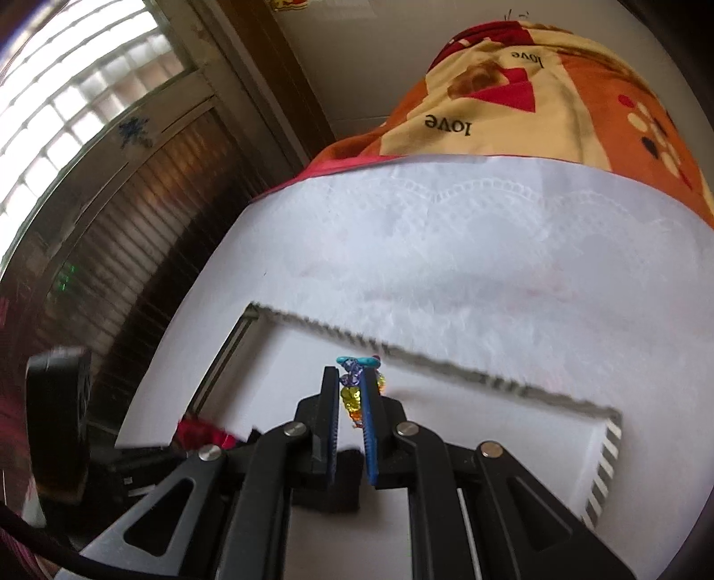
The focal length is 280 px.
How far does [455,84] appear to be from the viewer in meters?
0.25

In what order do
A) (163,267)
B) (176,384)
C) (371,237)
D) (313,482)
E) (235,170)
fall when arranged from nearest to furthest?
(313,482), (371,237), (176,384), (163,267), (235,170)

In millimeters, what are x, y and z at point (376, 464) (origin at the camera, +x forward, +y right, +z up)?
(64, 9, -43)

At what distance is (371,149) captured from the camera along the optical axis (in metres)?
0.28

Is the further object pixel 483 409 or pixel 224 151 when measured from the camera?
pixel 224 151

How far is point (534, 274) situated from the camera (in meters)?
0.18

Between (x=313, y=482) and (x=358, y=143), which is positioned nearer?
(x=313, y=482)

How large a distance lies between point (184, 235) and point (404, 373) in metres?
0.46

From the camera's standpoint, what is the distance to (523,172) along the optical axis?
18.8 centimetres

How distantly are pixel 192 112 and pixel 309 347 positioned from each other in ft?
1.56

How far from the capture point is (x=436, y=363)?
0.555ft

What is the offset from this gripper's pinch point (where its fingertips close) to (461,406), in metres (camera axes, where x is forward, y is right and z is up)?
(0.045, 0.082, -0.036)

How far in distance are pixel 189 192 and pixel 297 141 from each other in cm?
28.9

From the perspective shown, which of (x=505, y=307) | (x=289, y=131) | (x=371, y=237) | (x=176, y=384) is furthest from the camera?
(x=289, y=131)

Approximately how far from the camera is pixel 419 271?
23.1 centimetres

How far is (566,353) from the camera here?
16.0 centimetres

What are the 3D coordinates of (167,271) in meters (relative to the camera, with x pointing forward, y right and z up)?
(0.425, -0.327, 0.060)

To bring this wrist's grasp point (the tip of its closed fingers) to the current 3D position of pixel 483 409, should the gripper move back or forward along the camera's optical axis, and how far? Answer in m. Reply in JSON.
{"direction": "forward", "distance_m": 0.037}

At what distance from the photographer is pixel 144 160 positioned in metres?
0.32

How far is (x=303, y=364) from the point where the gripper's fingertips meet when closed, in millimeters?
118

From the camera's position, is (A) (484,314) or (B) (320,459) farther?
(A) (484,314)

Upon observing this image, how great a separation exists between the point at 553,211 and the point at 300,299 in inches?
10.32

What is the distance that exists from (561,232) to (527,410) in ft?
0.47

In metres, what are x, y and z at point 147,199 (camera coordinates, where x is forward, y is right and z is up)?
(0.354, -0.339, 0.181)

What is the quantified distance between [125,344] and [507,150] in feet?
2.04

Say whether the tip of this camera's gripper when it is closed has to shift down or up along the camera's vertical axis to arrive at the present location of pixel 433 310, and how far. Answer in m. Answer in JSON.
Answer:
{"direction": "up", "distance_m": 0.031}

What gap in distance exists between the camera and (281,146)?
1.834 ft
